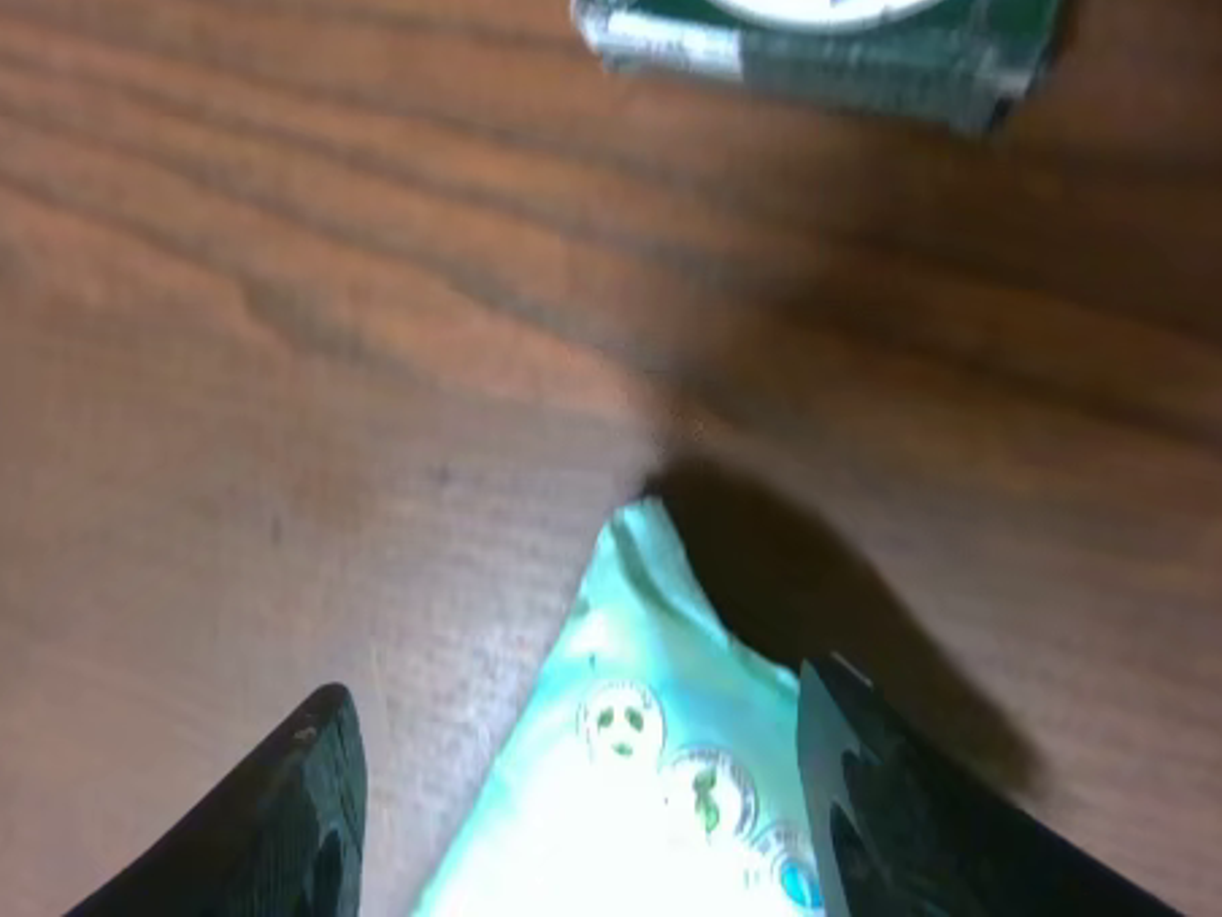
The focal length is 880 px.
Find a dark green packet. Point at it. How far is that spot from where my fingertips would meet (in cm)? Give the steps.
Where the fingertips would meet: at (549, 748), depth ≈ 9.5 cm
Dark green packet: at (898, 28), depth ≈ 11.2 cm
Forward = object depth − fingertip depth = 11.2 − 9.5 = 1.7 cm
Right of the fingertips ≈ 4.5 cm
Down from the fingertips ≈ -8.6 cm
Straight-line distance = √(forward² + right² + down²) = √(1.7² + 4.5² + (-8.6)²) = 9.9 cm
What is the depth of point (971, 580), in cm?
13.7
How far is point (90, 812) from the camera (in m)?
0.194
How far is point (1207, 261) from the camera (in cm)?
12.5
